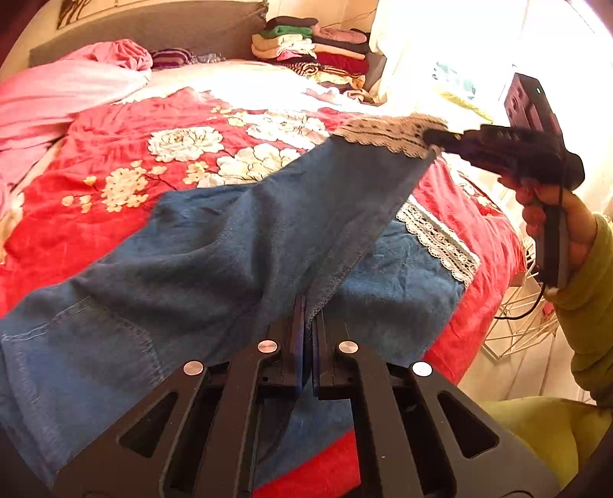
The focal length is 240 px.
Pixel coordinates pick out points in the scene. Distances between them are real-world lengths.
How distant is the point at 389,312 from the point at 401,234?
103 mm

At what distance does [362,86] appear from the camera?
5.297ft

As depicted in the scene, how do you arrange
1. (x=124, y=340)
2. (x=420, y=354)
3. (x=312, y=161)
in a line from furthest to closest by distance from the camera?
(x=312, y=161), (x=420, y=354), (x=124, y=340)

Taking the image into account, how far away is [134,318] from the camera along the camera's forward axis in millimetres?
111

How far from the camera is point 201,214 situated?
0.183 meters

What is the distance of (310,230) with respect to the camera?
175 mm

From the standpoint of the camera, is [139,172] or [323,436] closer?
[323,436]

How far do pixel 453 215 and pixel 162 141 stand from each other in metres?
0.437

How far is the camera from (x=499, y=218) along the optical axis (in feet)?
1.169

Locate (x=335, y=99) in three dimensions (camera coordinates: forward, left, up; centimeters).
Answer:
(59.4, -8.6, 42.6)

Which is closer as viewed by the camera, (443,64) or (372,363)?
(372,363)

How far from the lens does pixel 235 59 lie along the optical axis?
4.544 feet

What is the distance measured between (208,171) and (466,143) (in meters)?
0.283

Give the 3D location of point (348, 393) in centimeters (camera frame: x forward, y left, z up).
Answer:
(6.5, -1.4, -4.8)

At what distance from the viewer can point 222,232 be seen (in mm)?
156

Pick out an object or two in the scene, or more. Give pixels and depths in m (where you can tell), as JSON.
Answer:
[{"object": "jeans", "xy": [184, 275], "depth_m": 0.129}, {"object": "lace hem", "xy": [386, 132]}, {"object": "red floral blanket", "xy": [96, 222]}]

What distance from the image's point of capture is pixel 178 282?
0.128 meters

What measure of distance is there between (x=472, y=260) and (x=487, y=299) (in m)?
0.060
